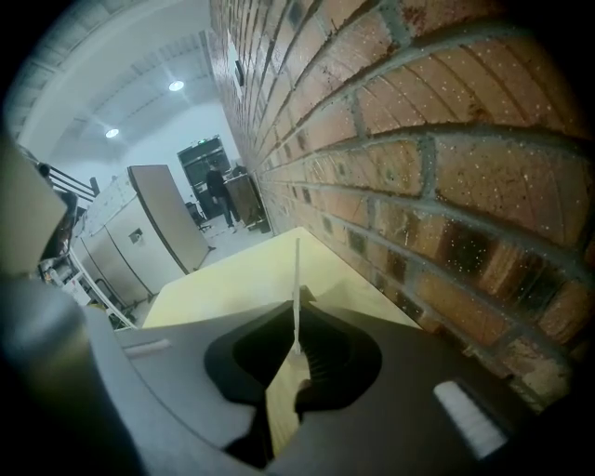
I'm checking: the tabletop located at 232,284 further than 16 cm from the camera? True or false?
True
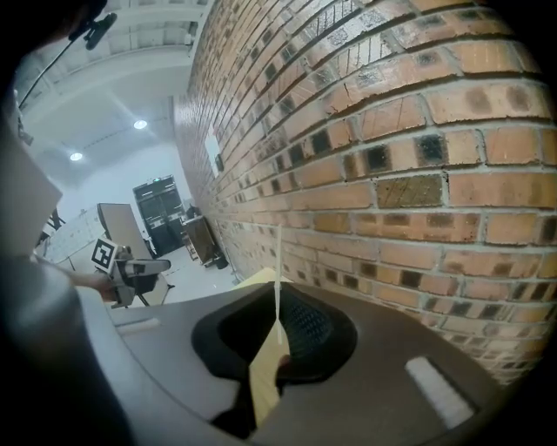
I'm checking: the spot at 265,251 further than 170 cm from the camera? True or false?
False
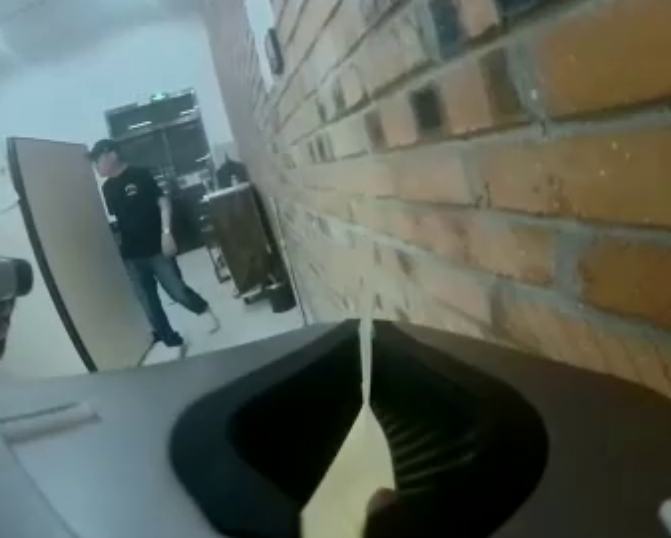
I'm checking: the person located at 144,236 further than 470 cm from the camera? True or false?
False
